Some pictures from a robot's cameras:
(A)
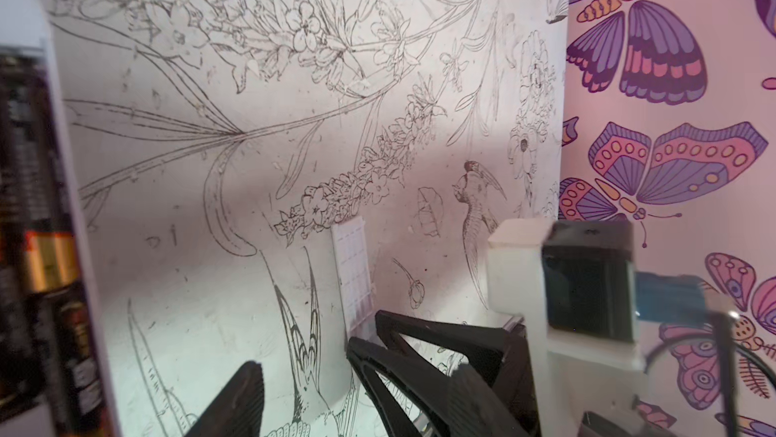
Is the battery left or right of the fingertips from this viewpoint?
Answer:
left
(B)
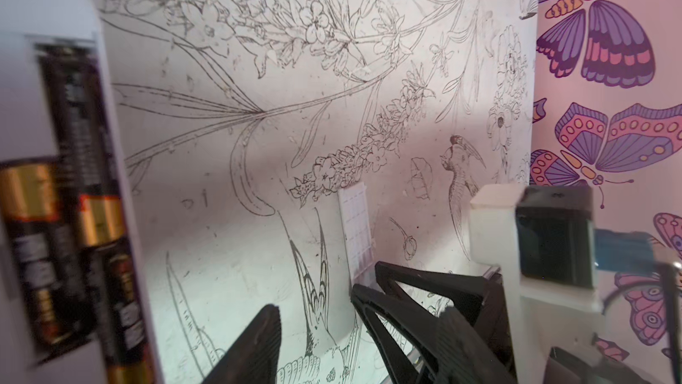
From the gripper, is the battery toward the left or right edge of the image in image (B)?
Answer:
left
